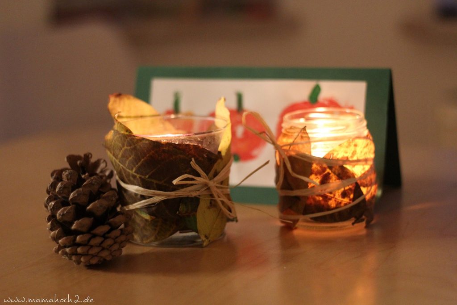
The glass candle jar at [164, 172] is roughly 8.6 cm across.
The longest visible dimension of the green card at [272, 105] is 22.2 cm.
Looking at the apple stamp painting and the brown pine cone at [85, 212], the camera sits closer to the brown pine cone.
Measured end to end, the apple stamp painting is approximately 17.7 cm.
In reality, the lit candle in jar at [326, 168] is 6.5 cm wide.
